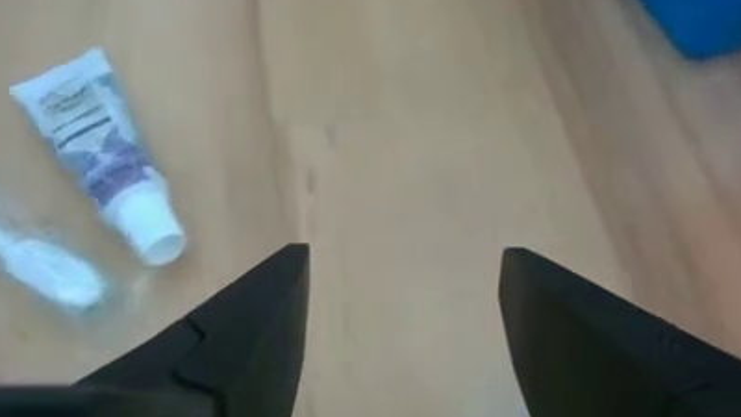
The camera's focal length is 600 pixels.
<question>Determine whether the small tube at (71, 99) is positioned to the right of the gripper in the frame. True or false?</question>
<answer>False.</answer>
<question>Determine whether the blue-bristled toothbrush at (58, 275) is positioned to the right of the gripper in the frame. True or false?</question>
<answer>False.</answer>
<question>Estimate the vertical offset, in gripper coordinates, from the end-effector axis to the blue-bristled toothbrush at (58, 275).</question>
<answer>Down 38 millimetres.</answer>
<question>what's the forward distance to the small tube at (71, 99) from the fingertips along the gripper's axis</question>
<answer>~122 millimetres.</answer>
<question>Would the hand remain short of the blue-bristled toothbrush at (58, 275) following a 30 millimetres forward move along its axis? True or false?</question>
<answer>True.</answer>
